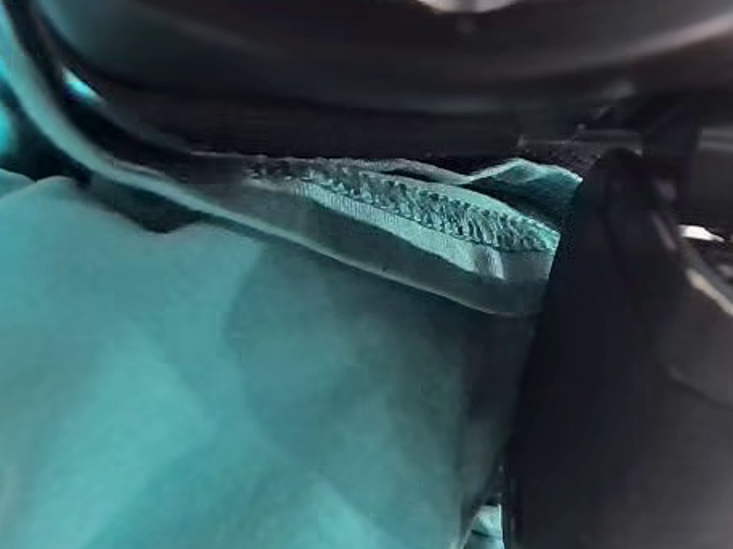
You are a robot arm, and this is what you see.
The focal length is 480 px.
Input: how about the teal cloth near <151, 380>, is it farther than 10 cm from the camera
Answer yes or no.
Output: No
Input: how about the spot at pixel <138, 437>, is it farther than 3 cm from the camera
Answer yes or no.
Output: Yes
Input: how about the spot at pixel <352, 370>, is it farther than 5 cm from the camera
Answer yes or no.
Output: Yes
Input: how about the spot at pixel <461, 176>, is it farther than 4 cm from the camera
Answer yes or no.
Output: Yes
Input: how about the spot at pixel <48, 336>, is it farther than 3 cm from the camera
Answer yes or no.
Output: Yes
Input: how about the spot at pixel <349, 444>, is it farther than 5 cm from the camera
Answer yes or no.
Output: Yes
